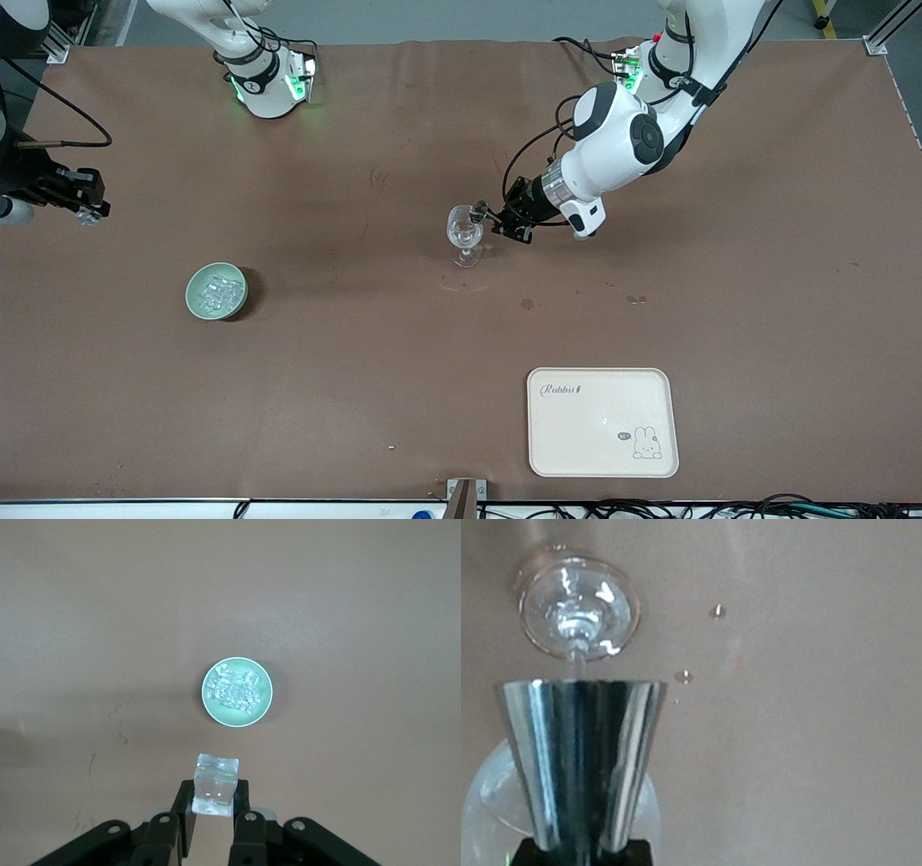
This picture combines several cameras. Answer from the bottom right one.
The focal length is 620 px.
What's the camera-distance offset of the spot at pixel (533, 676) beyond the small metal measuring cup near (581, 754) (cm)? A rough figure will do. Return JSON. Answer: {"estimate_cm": 25}
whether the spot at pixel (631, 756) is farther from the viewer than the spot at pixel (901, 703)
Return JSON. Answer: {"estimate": false}
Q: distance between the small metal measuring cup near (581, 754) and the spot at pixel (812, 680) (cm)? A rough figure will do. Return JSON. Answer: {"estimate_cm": 29}
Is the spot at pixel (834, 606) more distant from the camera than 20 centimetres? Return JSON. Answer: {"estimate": true}
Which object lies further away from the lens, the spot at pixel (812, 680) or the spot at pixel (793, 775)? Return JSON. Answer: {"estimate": "spot at pixel (793, 775)"}
